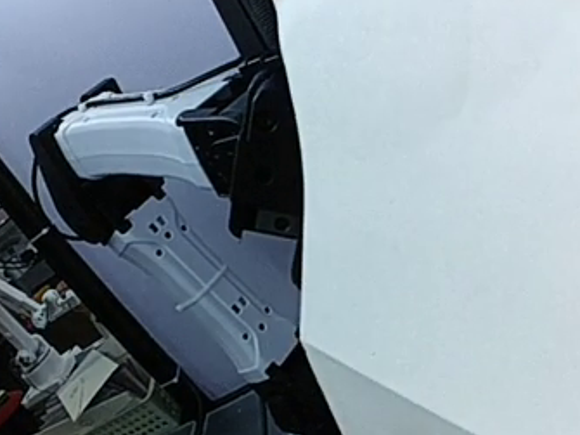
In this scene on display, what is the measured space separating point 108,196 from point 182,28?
255 mm

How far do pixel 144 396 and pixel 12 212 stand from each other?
330 mm

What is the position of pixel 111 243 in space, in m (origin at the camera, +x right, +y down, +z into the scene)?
(-0.161, 0.023, 0.521)

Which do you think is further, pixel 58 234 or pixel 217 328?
pixel 58 234

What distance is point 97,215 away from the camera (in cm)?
49.8

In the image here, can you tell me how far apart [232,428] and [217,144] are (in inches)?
22.26

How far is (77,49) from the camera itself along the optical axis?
26.40 inches

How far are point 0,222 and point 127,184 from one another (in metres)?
0.523

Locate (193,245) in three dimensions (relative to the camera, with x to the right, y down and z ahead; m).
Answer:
(-0.088, 0.025, 0.536)

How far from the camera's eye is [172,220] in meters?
0.535

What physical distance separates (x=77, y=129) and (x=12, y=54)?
12.75 inches

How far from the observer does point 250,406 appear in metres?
0.799

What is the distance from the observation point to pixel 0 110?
2.302ft

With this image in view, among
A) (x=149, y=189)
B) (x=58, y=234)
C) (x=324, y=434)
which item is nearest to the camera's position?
(x=149, y=189)

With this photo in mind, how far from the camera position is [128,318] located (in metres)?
0.806

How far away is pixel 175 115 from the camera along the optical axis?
36.0 centimetres

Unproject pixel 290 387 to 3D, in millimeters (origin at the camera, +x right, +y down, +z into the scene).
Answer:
(-1, 154, 526)

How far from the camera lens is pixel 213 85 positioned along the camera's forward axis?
36.6 centimetres

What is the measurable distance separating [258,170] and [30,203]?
0.626m

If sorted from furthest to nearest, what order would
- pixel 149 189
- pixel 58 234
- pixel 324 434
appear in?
pixel 58 234, pixel 324 434, pixel 149 189

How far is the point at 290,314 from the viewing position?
1.823ft
